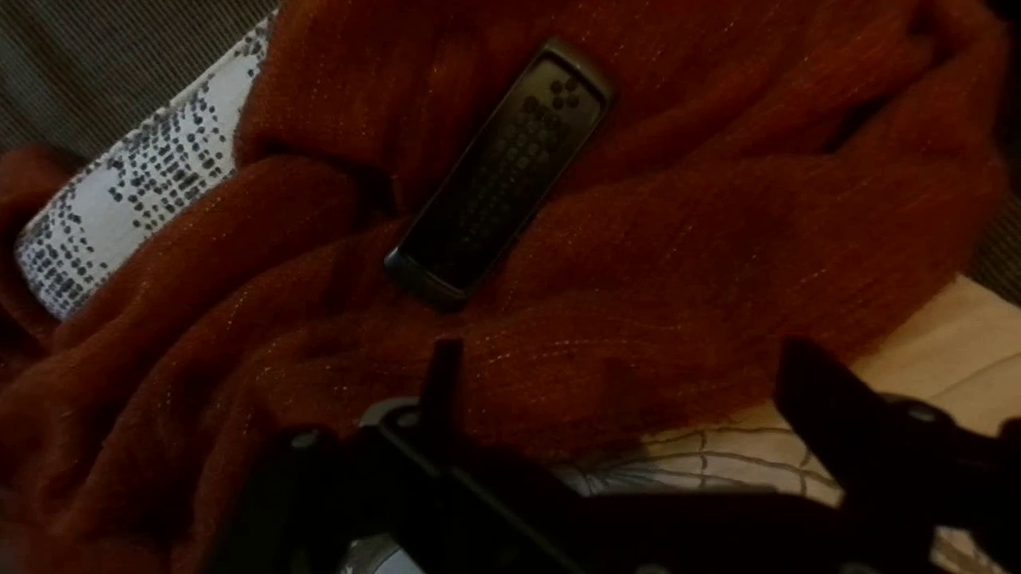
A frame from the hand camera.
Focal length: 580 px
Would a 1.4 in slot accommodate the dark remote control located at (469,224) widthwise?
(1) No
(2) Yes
(1) No

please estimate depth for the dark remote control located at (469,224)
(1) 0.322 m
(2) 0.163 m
(1) 0.322 m

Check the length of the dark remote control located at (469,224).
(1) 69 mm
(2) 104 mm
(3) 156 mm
(3) 156 mm

